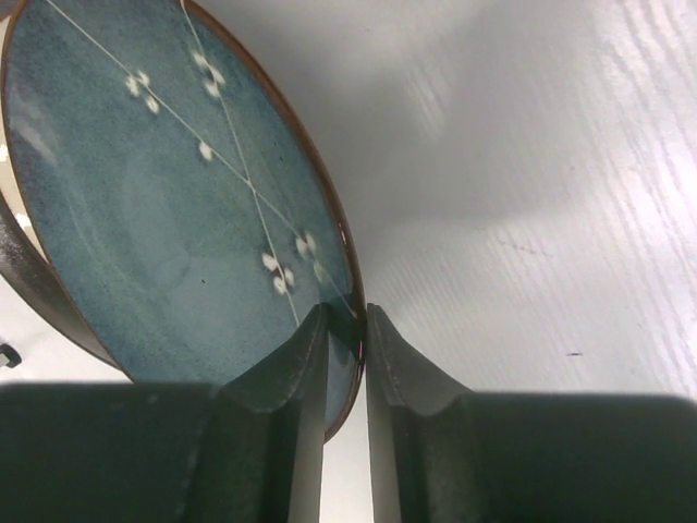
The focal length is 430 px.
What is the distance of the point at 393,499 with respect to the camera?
65 millimetres

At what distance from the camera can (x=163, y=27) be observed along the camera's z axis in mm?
148

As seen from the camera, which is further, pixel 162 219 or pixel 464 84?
pixel 162 219

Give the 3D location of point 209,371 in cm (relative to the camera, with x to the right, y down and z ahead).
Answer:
(-7.3, 5.4, 21.9)

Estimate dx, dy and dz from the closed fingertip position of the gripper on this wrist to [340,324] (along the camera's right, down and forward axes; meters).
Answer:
(-0.003, 0.005, 0.021)

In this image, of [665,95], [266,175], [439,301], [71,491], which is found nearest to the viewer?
[71,491]

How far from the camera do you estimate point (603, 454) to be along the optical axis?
30mm

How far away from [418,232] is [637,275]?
0.08 metres

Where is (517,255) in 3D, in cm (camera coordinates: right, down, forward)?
(6.7, -0.5, 16.9)

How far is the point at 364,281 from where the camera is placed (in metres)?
0.20

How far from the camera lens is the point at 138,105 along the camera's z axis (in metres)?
0.17

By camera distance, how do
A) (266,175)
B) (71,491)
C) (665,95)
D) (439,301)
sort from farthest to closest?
1. (439,301)
2. (266,175)
3. (665,95)
4. (71,491)

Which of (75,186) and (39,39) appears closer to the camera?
(39,39)

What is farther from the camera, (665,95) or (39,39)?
(39,39)

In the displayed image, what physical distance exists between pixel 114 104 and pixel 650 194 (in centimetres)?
20.8

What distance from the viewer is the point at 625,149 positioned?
139 millimetres

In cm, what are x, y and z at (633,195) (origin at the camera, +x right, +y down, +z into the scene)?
(9.7, -2.5, 14.4)

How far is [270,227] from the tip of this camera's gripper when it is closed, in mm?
52

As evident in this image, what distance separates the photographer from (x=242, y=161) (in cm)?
16.5

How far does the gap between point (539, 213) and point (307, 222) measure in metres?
0.09

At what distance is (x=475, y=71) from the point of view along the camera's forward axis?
14.4cm

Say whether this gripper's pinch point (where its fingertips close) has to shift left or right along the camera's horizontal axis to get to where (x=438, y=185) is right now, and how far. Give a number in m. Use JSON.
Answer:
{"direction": "right", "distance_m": 0.036}

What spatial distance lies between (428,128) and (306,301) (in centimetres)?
8.4

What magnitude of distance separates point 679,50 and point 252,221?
0.15 m

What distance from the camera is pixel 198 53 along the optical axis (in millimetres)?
148

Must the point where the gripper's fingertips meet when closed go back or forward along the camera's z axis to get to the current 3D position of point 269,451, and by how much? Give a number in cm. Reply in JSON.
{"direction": "back", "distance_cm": 10.1}

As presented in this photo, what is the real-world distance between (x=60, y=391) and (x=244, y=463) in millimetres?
20
